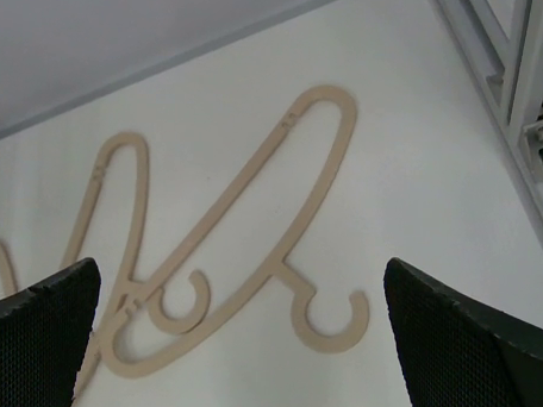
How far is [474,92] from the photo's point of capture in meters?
0.52

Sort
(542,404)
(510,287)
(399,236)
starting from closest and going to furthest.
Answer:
(542,404) → (510,287) → (399,236)

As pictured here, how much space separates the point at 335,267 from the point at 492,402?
41.2 centimetres

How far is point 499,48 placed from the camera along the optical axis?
1.582 ft

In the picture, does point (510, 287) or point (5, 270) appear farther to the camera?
point (5, 270)

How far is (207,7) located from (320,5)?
6.13 inches

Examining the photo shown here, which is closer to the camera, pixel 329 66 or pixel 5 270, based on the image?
pixel 329 66

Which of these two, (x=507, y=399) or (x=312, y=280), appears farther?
(x=312, y=280)

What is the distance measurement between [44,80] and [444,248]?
625 millimetres

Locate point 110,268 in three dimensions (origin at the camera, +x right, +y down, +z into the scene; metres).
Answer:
(-0.208, 0.084, 0.593)

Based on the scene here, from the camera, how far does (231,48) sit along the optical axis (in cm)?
66.2

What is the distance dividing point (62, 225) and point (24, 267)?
80 mm

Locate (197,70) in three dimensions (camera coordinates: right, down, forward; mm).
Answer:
(-108, -192, 668)

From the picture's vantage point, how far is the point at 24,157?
731mm

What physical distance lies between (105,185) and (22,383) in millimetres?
586

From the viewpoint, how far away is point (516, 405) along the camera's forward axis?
7.8cm

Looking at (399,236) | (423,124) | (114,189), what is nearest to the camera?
(399,236)

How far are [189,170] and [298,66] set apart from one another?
19.6cm

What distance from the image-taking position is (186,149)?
0.62m

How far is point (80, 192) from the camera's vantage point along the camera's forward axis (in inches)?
25.99

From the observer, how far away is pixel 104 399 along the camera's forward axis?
1.730 feet

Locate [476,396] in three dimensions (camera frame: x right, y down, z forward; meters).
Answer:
(0.040, 0.037, 0.091)

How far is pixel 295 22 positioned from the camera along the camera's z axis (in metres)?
0.64
